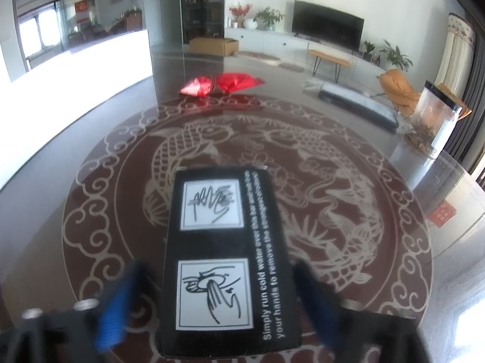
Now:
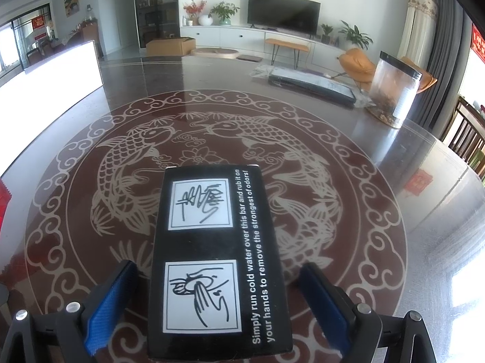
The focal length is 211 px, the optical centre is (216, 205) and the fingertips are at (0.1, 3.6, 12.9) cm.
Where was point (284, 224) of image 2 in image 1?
[334, 238]
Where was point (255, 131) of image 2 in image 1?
[310, 144]
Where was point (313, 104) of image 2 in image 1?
[359, 123]
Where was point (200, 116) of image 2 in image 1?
[256, 121]
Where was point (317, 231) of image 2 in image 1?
[361, 248]
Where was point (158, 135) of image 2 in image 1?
[216, 133]
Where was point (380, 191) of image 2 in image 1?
[415, 218]
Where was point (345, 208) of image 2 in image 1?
[385, 231]
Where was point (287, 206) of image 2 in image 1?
[337, 221]
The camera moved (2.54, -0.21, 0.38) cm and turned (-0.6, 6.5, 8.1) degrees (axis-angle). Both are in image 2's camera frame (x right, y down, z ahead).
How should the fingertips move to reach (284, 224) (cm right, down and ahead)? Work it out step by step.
In image 1: (334, 238)
Lens distortion: too large to triangulate
Depth ≈ 13.9 cm
Right of the camera = (x - centre x) × depth / focal length = (284 - 216) × 13.9 / 211 = 4.5 cm
Down from the camera = (y - centre y) × depth / focal length = (224 - 205) × 13.9 / 211 = 1.3 cm
Offset = (right, down, depth) - fingertips = (4.5, 1.3, 13.9) - (0.1, 3.6, 12.9) = (4.4, -2.3, 1.0) cm
Is that point where the fingertips would close? no
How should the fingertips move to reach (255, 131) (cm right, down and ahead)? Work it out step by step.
In image 1: (310, 144)
Lens distortion: too large to triangulate
Depth ≈ 20.6 cm
Right of the camera ≈ 4.1 cm
Down from the camera ≈ -7.7 cm
Offset = (right, down, depth) - fingertips = (4.1, -7.7, 20.6) - (0.1, 3.6, 12.9) = (4.0, -11.3, 7.7) cm
Is that point where the fingertips would close? no
